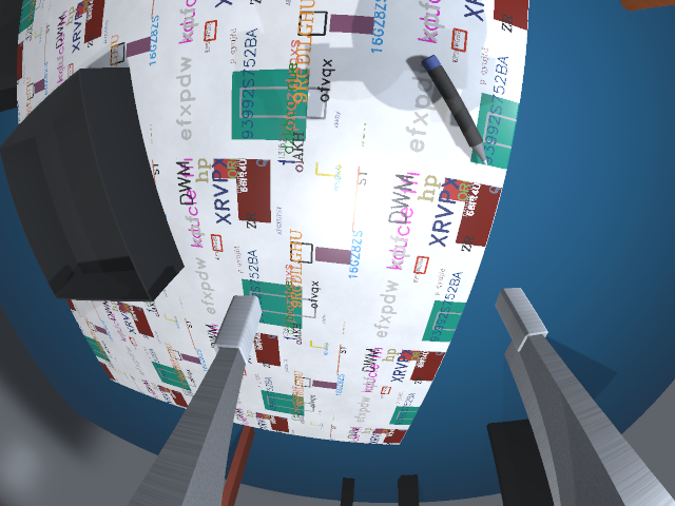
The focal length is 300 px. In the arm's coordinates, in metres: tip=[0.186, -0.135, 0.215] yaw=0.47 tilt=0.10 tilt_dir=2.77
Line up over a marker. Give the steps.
Marker: pixel (455, 104)
Spot straight below the gripper: (375, 187)
Gap right in the picture ≈ 0.055 m
Gap up in the picture ≈ 0.065 m
Picture right, in the arm's axes = (cos(yaw), sin(yaw)) = (cos(0.47), sin(0.47)) = (0.892, 0.453)
Picture up, in the arm's axes = (-sin(yaw), cos(yaw)) = (-0.453, 0.892)
Move = gap right × picture right + gap up × picture up = 0.055 × (0.892, 0.453) + 0.065 × (-0.453, 0.892) = (0.020, 0.083) m
New position = tip + move = (0.186, -0.135) + (0.020, 0.083) = (0.206, -0.052) m
Length of the move = √(0.020² + 0.083²) = 0.085 m
Lined up before the move (within 0.02 m)? 0.085 ≥ 0.02, so no
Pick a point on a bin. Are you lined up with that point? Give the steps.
Bin: pixel (77, 196)
Spot straight below the gripper: (375, 187)
Gap right in the picture ≈ -0.330 m
Gap up in the picture ≈ 0.014 m, after correcting for the viewing angle (in raw pixels, the point is below the landing spot)
Picture right, in the arm's axes = (cos(yaw), sin(yaw)) = (cos(0.47), sin(0.47)) = (0.892, 0.453)
Picture up, in the arm's axes = (-sin(yaw), cos(yaw)) = (-0.453, 0.892)
Move = gap right × picture right + gap up × picture up = -0.330 × (0.892, 0.453) + 0.014 × (-0.453, 0.892) = (-0.301, -0.137) m
New position = tip + move = (0.186, -0.135) + (-0.301, -0.137) = (-0.115, -0.272) m
Length of the move = √((-0.301)² + (-0.137)²) = 0.331 m
Lined up (within 0.02 m)? 0.331 ≥ 0.02, so no
